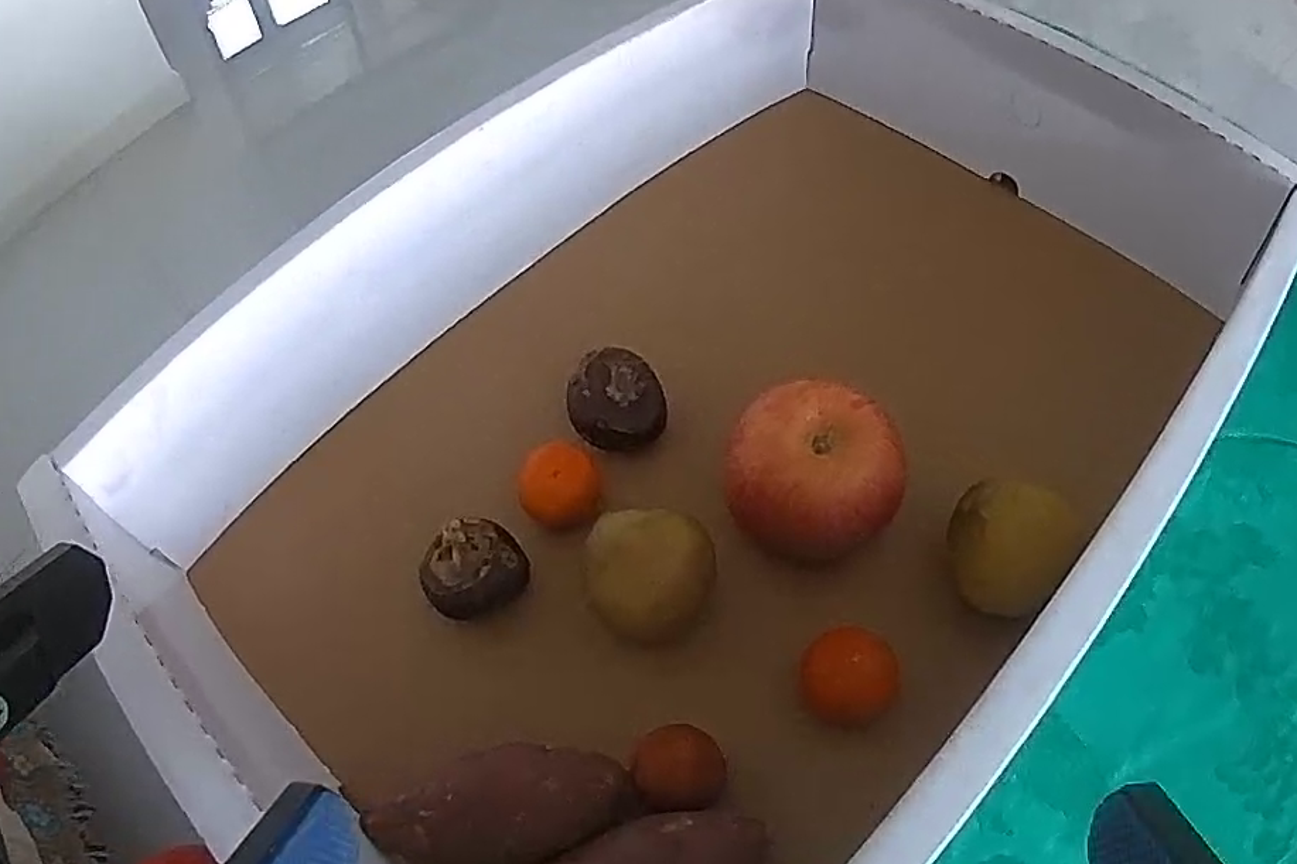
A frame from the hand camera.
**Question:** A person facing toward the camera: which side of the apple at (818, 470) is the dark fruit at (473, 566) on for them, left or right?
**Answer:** right

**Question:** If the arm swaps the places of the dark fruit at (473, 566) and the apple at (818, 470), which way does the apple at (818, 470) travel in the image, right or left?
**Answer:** left

